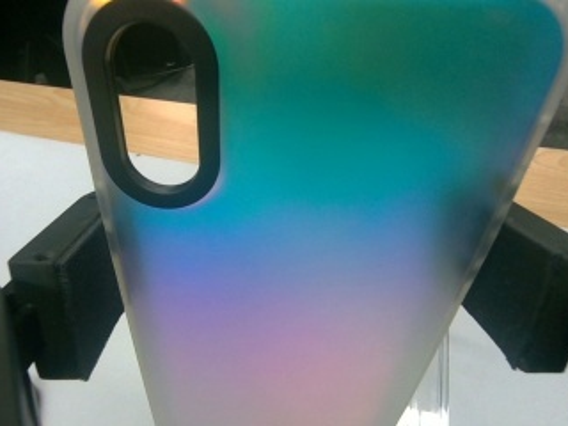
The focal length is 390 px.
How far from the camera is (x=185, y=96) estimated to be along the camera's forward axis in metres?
1.479

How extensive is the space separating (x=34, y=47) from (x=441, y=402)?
158.3cm

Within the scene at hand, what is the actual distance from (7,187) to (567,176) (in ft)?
1.630

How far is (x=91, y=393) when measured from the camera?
233 mm

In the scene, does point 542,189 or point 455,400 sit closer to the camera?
point 455,400

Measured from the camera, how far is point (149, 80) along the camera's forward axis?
154.6 cm

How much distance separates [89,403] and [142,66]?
59.56 inches

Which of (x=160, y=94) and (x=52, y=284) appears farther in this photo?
(x=160, y=94)

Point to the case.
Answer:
(309,220)

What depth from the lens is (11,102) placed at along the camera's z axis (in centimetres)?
45.9

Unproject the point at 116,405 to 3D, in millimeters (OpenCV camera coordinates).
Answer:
(-102, 118, 228)

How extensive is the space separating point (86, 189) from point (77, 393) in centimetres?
17.7

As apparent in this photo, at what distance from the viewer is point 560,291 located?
0.071 metres

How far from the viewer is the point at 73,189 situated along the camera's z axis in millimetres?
338

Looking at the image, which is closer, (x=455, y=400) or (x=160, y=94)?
(x=455, y=400)

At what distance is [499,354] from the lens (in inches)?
9.14

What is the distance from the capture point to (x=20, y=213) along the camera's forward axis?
1.067 ft

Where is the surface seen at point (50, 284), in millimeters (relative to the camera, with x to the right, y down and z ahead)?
(-40, 12, 64)
